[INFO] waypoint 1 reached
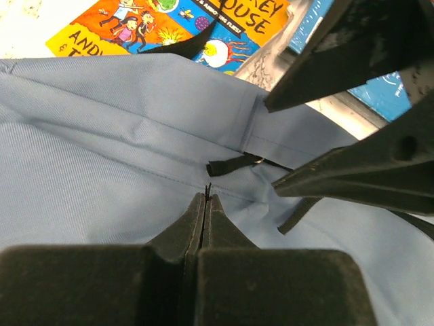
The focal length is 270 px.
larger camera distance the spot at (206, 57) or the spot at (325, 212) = the spot at (206, 57)
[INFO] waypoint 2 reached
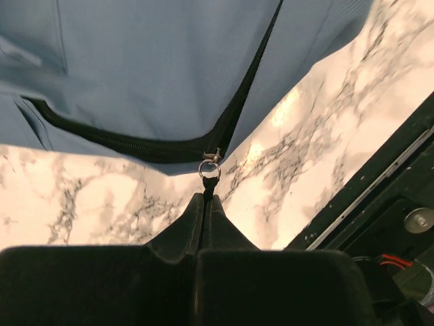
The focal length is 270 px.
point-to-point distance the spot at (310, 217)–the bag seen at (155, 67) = 20.9 centimetres
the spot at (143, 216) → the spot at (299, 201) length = 16.7 centimetres
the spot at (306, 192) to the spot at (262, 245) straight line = 7.8 centimetres
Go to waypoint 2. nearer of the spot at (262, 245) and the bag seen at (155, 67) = the bag seen at (155, 67)
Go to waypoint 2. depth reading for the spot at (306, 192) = 26.5 centimetres
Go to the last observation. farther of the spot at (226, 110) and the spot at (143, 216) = the spot at (143, 216)
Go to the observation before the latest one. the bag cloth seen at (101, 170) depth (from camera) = 17.4 centimetres
